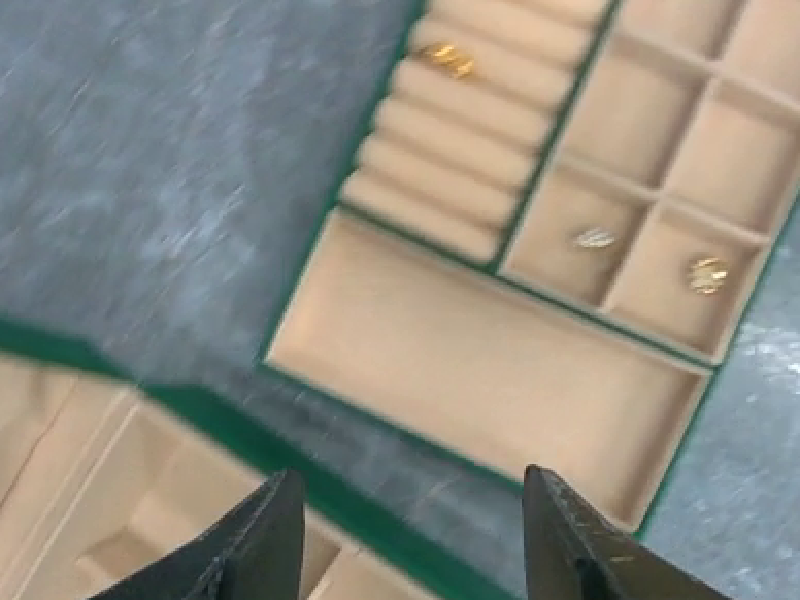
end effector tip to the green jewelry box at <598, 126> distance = 205 millimetres
